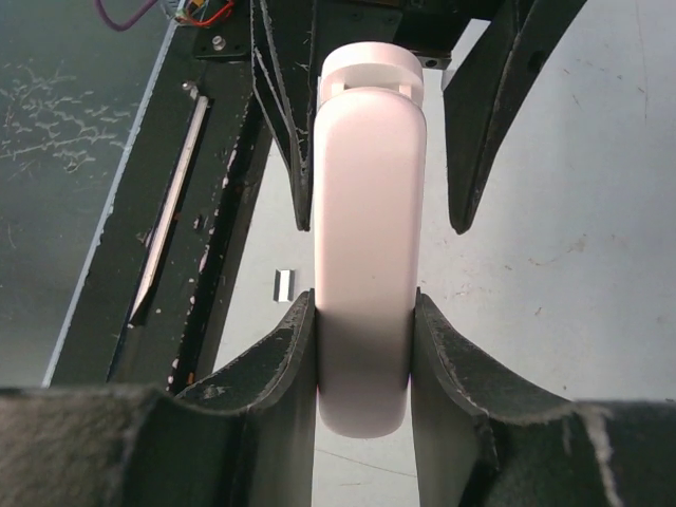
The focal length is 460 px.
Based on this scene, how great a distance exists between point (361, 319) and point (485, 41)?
0.445ft

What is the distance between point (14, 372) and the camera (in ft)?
1.419

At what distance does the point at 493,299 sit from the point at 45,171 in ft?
1.551

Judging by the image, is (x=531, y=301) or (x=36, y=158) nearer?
(x=531, y=301)

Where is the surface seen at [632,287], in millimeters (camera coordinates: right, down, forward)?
(201, 23, 295)

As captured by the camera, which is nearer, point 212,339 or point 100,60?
point 212,339

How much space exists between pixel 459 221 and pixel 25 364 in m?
0.421

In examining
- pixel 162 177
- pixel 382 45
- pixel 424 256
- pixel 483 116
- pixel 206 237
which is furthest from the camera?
pixel 162 177

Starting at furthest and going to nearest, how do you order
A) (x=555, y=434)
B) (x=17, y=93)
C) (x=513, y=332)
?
(x=17, y=93), (x=513, y=332), (x=555, y=434)

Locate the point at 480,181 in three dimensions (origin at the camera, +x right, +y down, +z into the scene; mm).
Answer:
(63, -32, 196)

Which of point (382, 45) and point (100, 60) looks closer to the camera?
point (382, 45)

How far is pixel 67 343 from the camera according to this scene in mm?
421

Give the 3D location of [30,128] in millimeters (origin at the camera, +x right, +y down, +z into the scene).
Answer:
(-344, -140, 532)

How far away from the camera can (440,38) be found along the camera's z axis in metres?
0.211

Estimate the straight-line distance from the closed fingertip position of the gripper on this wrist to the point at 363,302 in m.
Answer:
0.029

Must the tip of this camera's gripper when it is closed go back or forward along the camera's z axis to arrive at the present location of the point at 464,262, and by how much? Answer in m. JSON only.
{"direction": "forward", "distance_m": 0.188}

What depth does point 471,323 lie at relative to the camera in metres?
0.322

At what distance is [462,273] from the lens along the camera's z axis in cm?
33.5

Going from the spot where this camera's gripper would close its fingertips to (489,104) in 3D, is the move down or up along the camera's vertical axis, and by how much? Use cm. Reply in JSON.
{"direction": "up", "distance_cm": 7.8}

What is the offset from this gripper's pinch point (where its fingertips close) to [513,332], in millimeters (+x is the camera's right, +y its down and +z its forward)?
(114, 38, 162)

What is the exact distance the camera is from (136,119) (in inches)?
19.13

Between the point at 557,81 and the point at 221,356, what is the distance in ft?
1.159

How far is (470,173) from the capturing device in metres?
0.198

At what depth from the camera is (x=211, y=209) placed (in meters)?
0.423

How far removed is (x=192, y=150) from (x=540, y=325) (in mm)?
351

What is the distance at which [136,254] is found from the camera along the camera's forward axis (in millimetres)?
429

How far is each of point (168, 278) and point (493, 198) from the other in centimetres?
28.6
